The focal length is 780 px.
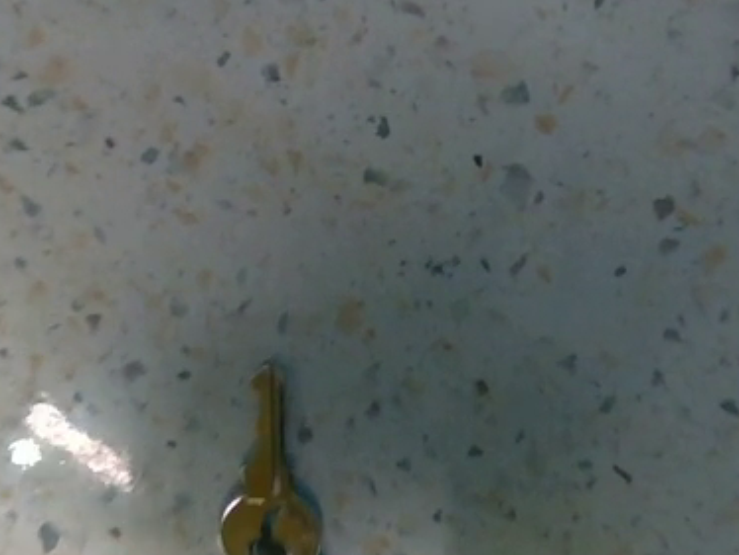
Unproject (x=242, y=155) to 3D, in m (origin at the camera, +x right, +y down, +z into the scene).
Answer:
(-0.016, -0.015, 0.096)

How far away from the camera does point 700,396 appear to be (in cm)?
9.9

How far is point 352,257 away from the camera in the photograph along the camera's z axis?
0.097m

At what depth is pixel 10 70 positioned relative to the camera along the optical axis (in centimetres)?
9.5

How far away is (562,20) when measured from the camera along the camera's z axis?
0.093 m

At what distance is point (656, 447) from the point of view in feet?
0.327

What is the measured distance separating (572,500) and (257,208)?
0.055m

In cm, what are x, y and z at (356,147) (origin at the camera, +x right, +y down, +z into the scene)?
(-0.2, -1.5, 9.5)

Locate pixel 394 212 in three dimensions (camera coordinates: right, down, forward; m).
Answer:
(0.003, -0.008, 0.096)

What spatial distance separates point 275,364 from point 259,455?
1.2 cm

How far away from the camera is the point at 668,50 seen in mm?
93

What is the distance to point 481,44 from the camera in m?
0.093

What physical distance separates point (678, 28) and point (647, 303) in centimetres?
3.1

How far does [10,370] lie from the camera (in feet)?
0.328

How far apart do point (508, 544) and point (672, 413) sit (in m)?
0.027

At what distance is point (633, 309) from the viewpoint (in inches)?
3.83

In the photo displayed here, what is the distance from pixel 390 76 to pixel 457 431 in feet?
0.146
